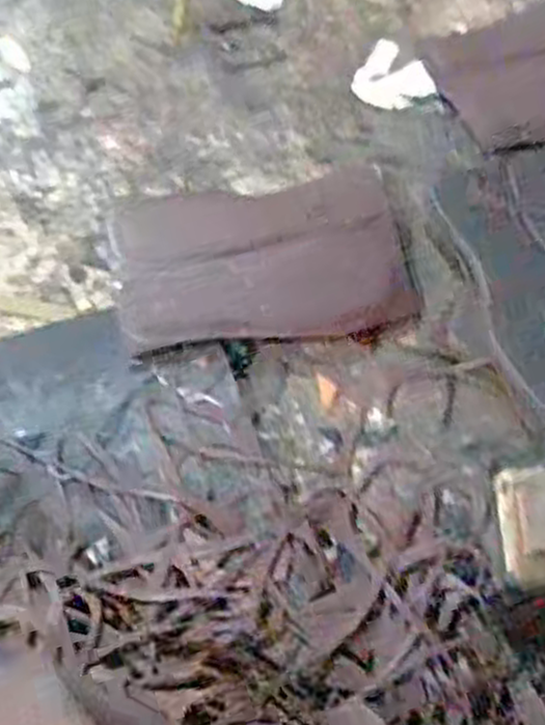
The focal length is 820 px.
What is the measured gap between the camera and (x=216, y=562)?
2.049 ft

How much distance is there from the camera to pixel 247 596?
0.61 meters

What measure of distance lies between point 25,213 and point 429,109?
1.386 ft

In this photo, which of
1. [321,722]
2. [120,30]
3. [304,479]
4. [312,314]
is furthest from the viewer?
[120,30]

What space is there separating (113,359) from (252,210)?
0.21m

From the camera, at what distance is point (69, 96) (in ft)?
2.81

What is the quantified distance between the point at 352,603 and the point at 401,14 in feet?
2.16

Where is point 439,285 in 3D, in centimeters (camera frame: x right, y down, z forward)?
(14.9, -6.8, 76.3)

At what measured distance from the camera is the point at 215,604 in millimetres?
604

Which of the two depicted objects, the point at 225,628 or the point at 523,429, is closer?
the point at 225,628

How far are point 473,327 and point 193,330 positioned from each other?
247mm

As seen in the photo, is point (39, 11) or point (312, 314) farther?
point (39, 11)

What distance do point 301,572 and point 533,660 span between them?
0.18 meters

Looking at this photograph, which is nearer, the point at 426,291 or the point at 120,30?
the point at 426,291

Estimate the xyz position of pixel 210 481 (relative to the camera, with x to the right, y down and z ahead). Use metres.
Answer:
(-0.051, 0.098, 0.662)

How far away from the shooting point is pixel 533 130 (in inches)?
33.43

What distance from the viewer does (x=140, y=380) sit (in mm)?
702

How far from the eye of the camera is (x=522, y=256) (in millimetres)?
767

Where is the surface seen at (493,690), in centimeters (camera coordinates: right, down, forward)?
(15.9, 23.6, 58.2)

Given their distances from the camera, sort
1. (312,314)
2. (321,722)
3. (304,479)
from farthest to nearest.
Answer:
(312,314), (304,479), (321,722)

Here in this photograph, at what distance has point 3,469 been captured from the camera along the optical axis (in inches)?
25.96

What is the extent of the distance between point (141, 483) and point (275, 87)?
45.8cm

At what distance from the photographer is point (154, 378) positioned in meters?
0.70
